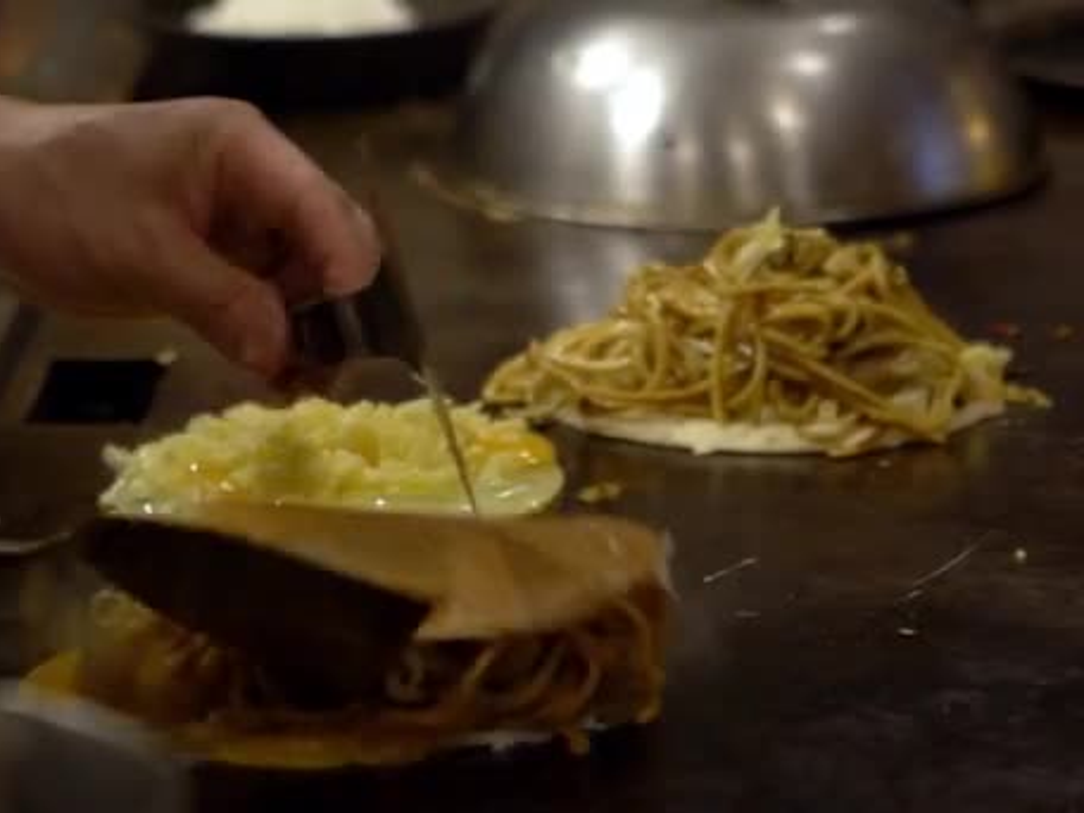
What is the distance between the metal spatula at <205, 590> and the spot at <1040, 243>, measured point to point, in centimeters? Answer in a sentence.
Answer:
The direct distance between the metal spatula at <205, 590> and the spot at <1040, 243> works out to 64.3 cm.
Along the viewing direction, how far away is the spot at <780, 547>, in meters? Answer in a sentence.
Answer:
Along the camera's viewing axis, the spot at <780, 547> is 1.252 m out.
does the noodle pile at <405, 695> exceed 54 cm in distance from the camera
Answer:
Yes
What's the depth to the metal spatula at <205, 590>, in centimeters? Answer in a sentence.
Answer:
The metal spatula at <205, 590> lies at roughly 109.2 cm from the camera.
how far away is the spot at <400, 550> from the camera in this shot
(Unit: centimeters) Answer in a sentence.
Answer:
The camera is separated from the spot at <400, 550> by 109.2 cm.
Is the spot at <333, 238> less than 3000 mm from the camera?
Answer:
Yes
